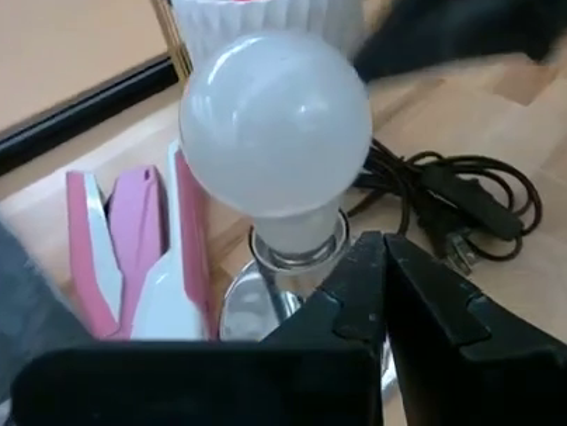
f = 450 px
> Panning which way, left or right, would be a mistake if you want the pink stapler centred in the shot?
right
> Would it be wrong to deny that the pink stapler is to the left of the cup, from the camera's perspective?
yes
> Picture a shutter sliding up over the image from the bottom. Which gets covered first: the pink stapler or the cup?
the pink stapler
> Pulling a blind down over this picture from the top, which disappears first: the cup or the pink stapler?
the cup
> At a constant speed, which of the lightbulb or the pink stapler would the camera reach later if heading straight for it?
the pink stapler
